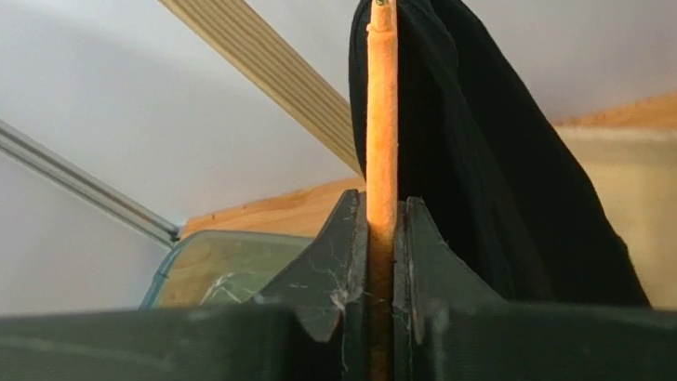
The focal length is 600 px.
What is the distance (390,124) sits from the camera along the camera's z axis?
125 millimetres

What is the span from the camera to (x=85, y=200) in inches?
41.49

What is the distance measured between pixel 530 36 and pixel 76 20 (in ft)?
1.748

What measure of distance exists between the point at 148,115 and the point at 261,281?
11.47 inches

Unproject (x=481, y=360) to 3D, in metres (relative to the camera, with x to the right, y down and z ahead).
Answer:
(0.008, 0.009, 0.033)

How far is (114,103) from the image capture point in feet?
2.821

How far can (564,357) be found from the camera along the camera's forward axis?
0.106 feet

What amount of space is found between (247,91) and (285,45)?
25.3cm

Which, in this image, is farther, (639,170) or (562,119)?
(562,119)

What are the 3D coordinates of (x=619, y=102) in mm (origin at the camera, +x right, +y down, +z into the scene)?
(334, -104, 677)

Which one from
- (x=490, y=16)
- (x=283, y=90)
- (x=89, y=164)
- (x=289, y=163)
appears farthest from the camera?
(x=89, y=164)

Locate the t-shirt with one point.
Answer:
[471,142]

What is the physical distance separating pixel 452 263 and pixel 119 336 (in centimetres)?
6.9

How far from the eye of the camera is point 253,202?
103.1cm

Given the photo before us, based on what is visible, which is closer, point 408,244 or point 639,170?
point 408,244

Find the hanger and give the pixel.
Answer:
(379, 112)

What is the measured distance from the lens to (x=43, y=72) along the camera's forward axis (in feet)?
2.723

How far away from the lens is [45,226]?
997 millimetres

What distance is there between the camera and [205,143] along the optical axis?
0.909m
